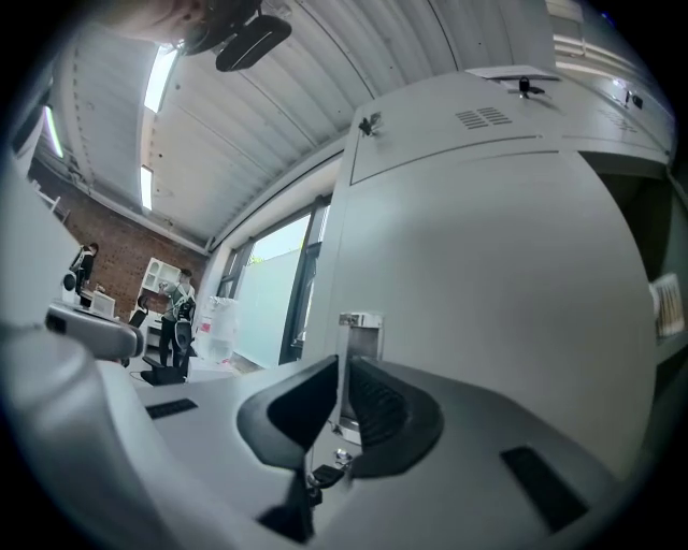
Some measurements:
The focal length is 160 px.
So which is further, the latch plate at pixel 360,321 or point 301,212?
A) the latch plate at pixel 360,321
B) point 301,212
B
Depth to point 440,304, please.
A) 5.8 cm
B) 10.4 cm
B
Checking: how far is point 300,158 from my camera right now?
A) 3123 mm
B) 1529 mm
B
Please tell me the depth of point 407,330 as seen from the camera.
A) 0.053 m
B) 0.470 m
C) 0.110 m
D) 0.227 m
C
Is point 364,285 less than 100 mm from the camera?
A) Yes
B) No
B
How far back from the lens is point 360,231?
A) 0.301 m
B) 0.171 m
B
